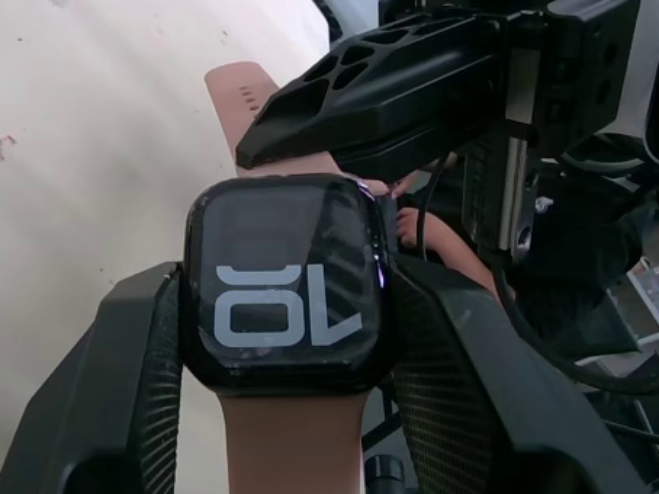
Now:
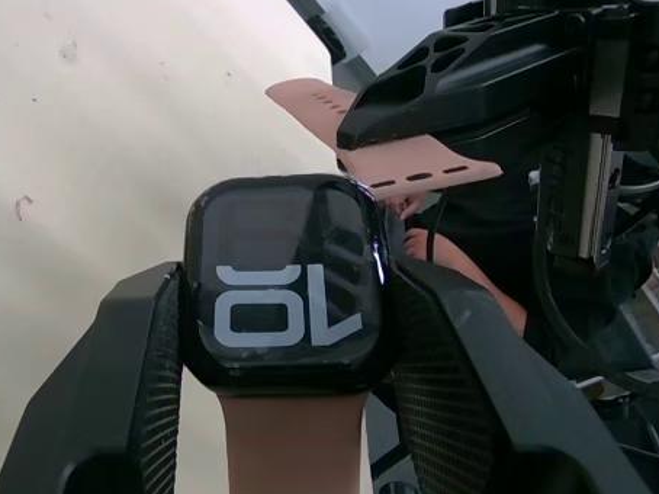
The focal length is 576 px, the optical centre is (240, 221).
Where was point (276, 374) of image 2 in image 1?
on the gripper
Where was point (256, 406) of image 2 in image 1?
on the gripper
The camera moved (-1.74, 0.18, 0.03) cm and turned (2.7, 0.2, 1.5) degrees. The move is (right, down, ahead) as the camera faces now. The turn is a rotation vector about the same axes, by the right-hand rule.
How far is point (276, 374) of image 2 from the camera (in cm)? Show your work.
Same point in image 1: it moves with the camera, so can't triangulate
Estimated depth ≈ 8.5 cm
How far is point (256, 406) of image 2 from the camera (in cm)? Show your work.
Same point in image 1: it moves with the camera, so can't triangulate
Estimated depth ≈ 9.1 cm
